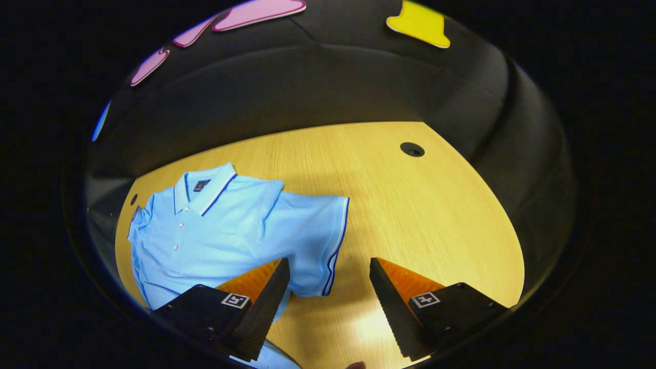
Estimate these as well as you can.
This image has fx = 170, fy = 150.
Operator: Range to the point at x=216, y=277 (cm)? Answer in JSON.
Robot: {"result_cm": 14.9}
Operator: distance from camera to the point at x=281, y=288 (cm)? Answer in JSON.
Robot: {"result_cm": 10.6}
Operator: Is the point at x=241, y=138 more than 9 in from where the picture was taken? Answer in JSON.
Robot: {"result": true}
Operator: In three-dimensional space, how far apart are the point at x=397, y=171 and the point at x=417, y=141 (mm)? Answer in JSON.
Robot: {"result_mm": 140}
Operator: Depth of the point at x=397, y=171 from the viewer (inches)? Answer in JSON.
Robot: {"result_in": 10.3}
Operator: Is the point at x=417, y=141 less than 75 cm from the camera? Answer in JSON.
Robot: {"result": true}
